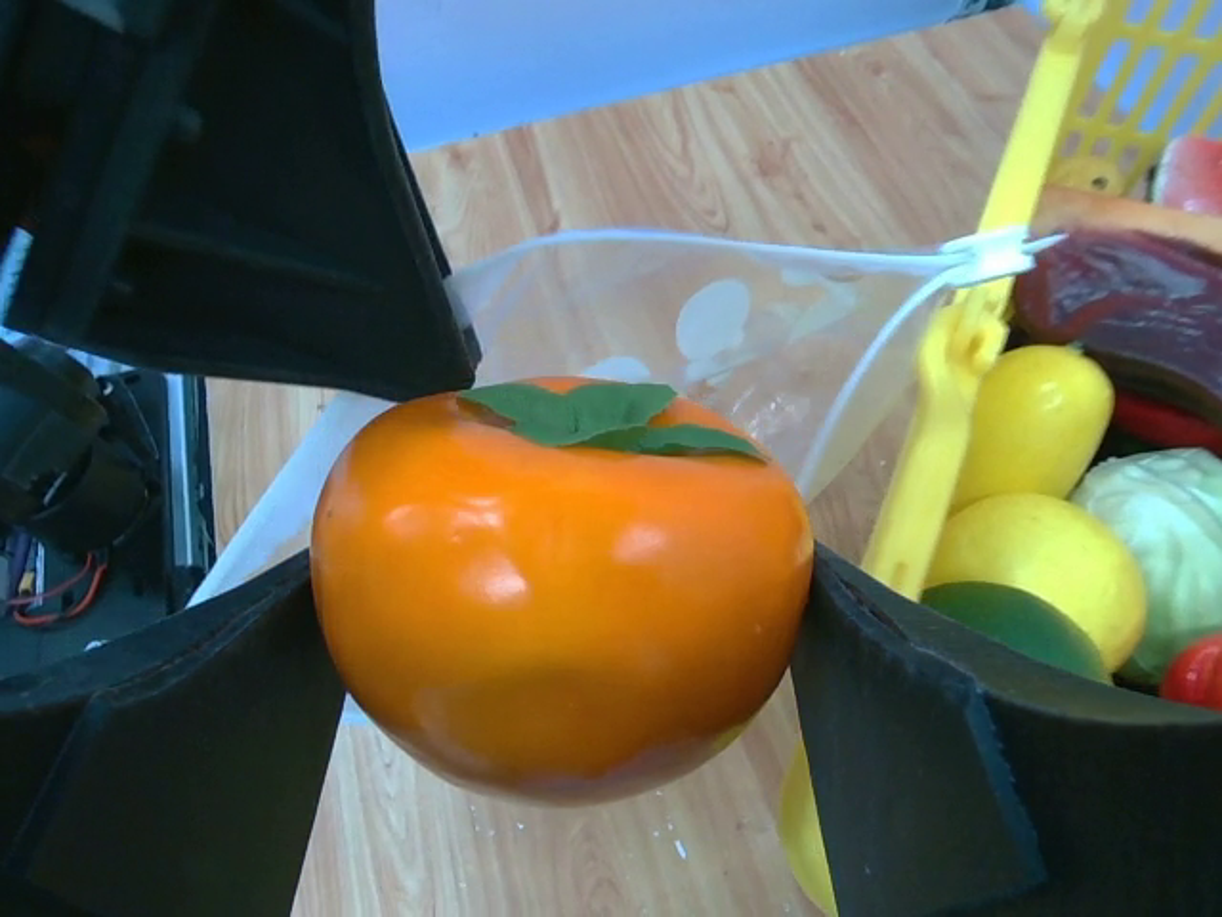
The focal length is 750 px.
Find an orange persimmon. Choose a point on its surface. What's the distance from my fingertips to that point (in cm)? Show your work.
Where the fingertips would meet: pixel (573, 551), depth ≈ 14.9 cm
Orange persimmon: pixel (562, 577), depth ≈ 9.1 cm
Ahead = object depth − fingertip depth = 9.1 − 14.9 = -5.8 cm
Right of the fingertips ≈ 0.1 cm
Down from the fingertips ≈ -0.4 cm
Total distance = √(ahead² + right² + down²) = √((-5.8)² + 0.1² + (-0.4)²) = 5.8 cm
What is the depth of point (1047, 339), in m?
0.339
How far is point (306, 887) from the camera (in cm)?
35.7
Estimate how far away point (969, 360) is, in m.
0.196
